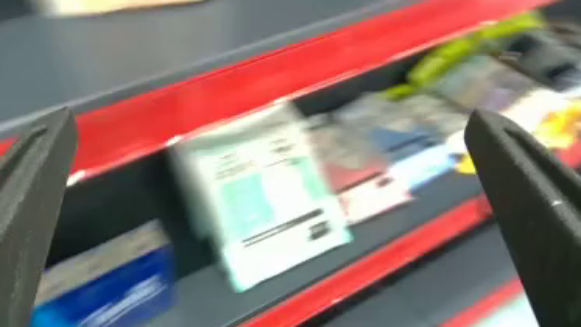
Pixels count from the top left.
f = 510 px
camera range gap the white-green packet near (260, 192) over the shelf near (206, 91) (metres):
0.359
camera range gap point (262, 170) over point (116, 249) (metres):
0.147
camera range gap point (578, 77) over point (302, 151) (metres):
0.165
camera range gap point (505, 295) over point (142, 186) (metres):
0.425
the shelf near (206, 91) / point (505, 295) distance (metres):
1.065
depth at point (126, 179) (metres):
0.764
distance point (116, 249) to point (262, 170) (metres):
0.232
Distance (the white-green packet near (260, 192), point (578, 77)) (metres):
0.590
